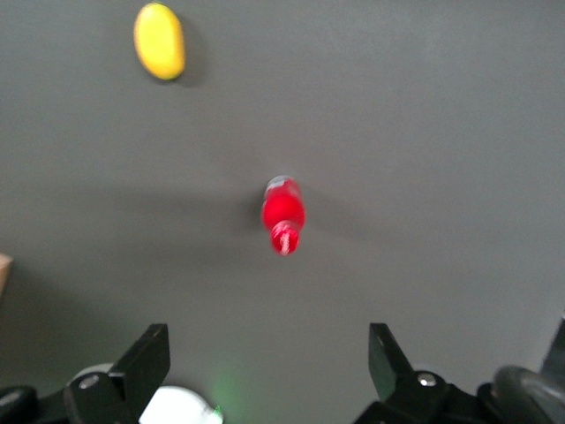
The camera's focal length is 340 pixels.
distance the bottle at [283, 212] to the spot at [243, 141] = 156 millimeters.
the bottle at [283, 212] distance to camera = 360 millimeters.
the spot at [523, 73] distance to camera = 456 millimeters.
